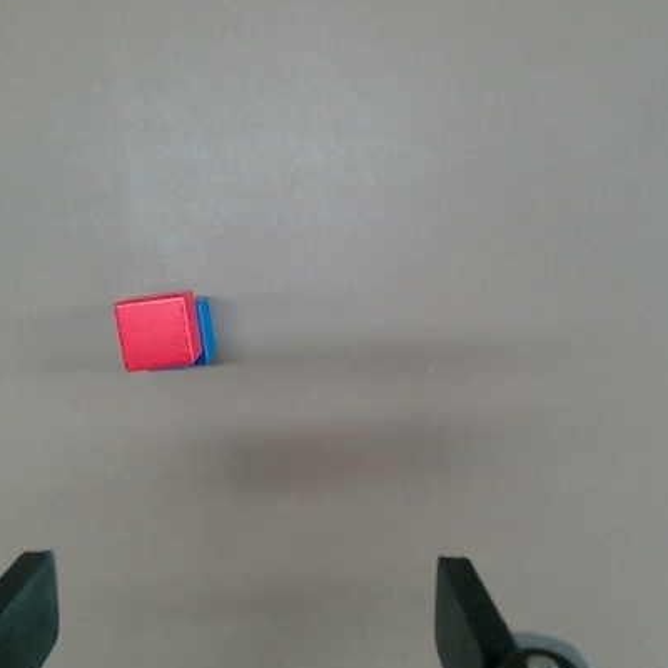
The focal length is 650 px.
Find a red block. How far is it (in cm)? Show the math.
Pixel: (157, 334)
Edge pixels: (120, 337), (200, 327)
Size in pixels = √((200 - 120)² + (337 - 327)²) = 81 px
Physical size ≈ 5.5 cm
Distance = focal length × physical size / size in pixels = 650 × 5.5 / 81 = 44.1 cm
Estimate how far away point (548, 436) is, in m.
0.56
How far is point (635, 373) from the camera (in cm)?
55.3
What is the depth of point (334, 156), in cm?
52.5
